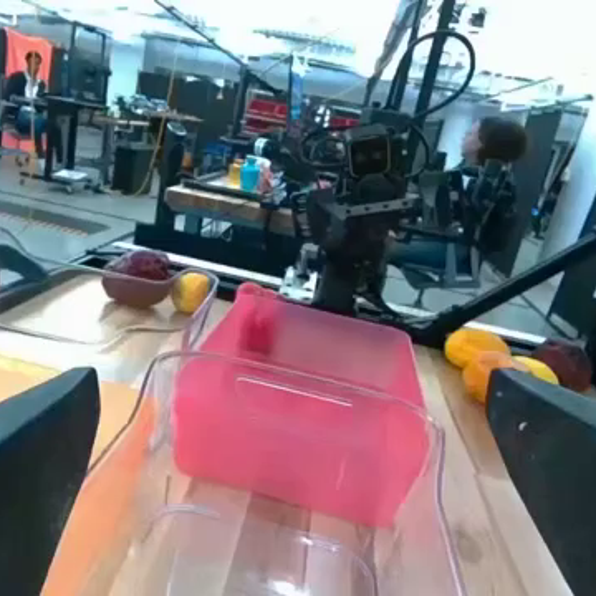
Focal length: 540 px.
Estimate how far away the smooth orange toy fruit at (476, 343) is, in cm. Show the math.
Actual size ≈ 6.6 cm
Opposite edges: (446, 352), (498, 337)
Size in pixels = sqrt((498 - 446)^2 + (352 - 337)^2) = 54 px
Distance = focal length * actual size / size in pixels = 540 * 6.6 / 54 = 66.0 cm
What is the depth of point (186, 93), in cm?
506.0
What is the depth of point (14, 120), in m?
5.219
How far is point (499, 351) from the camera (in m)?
0.613
